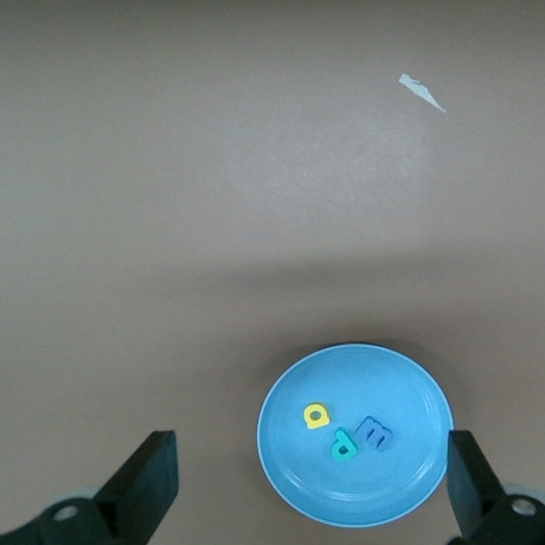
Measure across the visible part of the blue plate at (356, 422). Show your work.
Physical size ≈ 18.9 cm
Edge pixels: (340, 525), (367, 345)
Size in the image = sqrt((367 - 340)^2 + (525 - 345)^2) = 182 px
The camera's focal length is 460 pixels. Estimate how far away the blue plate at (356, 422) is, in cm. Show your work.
Depth = focal length * physical size / size in the image = 460 * 18.9 / 182 = 47.8 cm
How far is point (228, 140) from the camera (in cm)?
44.3
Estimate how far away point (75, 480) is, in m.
0.487
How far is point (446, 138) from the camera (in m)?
0.445
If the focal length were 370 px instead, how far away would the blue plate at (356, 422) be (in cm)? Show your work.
Depth = focal length * physical size / size in the image = 370 * 18.9 / 182 = 38.4 cm
